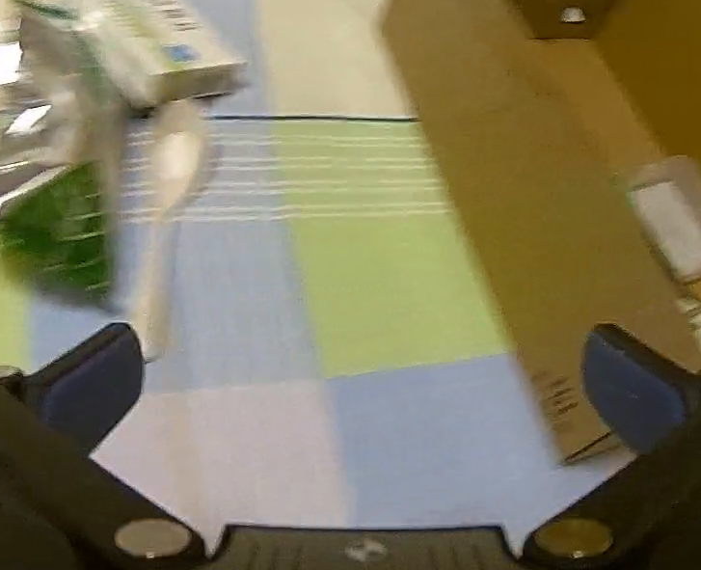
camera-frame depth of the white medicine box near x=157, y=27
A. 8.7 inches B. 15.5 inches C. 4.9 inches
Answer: B. 15.5 inches
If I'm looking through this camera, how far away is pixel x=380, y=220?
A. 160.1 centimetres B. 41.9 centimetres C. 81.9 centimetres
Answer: B. 41.9 centimetres
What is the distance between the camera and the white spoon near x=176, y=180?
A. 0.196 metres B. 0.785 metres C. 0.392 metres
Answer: C. 0.392 metres
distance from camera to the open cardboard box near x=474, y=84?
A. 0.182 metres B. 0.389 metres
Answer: B. 0.389 metres
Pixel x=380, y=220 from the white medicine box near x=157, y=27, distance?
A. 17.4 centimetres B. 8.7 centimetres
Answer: A. 17.4 centimetres
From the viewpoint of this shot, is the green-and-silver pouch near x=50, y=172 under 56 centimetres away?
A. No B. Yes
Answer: B. Yes
